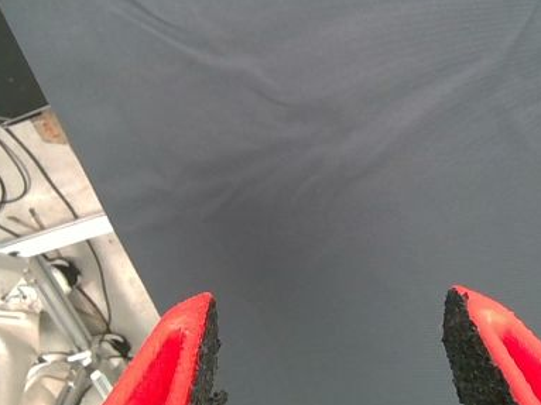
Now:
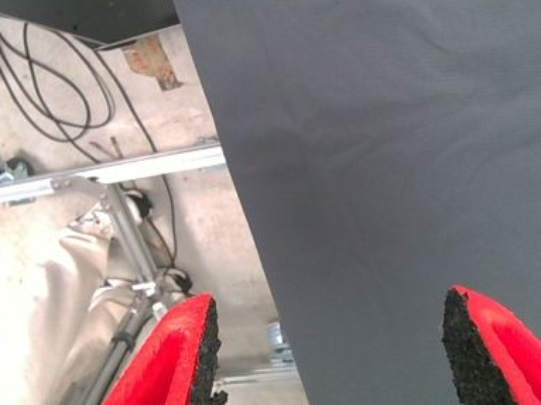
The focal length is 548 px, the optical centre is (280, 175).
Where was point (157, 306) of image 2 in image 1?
[96, 375]
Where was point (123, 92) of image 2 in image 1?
[37, 163]
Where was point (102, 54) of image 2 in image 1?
[10, 128]
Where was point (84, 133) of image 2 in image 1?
[0, 208]
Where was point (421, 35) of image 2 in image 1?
[260, 93]
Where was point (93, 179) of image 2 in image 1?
[14, 254]
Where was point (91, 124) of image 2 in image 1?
[7, 199]
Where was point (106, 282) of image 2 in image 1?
[41, 359]
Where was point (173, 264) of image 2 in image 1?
[108, 329]
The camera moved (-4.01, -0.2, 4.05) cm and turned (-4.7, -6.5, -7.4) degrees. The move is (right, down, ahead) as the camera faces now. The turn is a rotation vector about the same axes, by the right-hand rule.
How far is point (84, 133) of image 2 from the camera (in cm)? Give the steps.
In image 1: (0, 208)
Lens distortion: small
With the camera's turn undone = (0, 208) rotated by (4.7, 6.5, 7.4) degrees = (75, 132)
Parallax in x = 75 − 84 = -9 px, too small to triangulate
Estimated depth ≈ 135.5 cm
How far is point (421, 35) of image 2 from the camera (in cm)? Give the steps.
In image 1: (260, 93)
Lens distortion: small
With the camera's turn undone = (260, 93) rotated by (4.7, 6.5, 7.4) degrees = (336, 48)
Parallax in x = 336 − 421 = -85 px
Pixels from centre = 336 − 280 = 56 px
Depth = (focal length × move right − pixels from centre × move ahead) / parallax = (548 × (-4.01) − 56 × 4.05) / (-85) = (-2197.48 − 226.8) / (-85) = -2424.28 / (-85) = 28.5 cm
